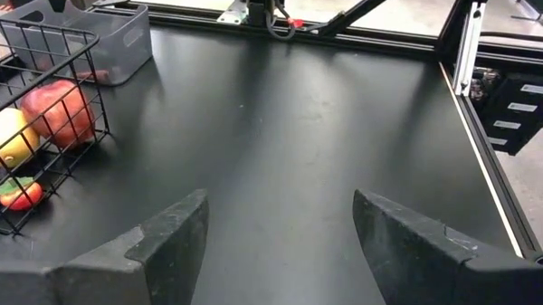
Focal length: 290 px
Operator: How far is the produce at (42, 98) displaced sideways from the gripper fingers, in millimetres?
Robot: Roughly 242 millimetres to the left.
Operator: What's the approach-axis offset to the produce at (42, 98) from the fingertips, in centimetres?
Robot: 21.7 centimetres from the fingertips.
